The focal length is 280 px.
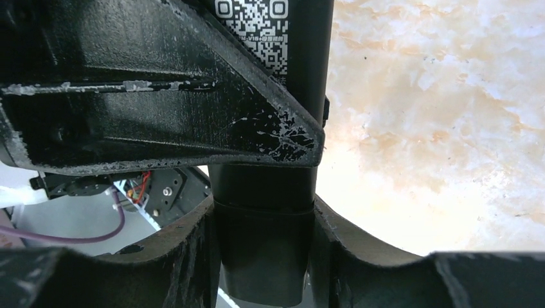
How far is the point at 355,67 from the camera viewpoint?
0.296 meters

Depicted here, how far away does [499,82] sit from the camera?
245 millimetres

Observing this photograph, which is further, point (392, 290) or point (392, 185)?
point (392, 185)

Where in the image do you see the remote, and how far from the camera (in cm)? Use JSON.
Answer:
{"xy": [263, 247], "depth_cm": 10.9}

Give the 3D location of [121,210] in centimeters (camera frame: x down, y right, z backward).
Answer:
(9.5, -26.5, -48.3)

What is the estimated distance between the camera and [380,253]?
0.224 ft

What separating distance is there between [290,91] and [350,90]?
24.4cm

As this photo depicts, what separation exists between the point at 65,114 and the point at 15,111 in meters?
0.011

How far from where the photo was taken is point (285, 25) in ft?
0.222

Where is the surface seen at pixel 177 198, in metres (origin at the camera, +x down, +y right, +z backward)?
(0.066, -0.146, -0.426)

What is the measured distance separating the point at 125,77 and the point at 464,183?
11.85 inches

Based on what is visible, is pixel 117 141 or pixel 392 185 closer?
pixel 117 141

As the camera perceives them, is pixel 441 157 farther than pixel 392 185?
No

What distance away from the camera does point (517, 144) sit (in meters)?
0.245

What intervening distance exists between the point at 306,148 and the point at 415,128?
0.243m

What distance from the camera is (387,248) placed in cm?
7.5

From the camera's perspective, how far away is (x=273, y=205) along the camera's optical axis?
3.97 inches

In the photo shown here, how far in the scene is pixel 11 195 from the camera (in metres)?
0.294
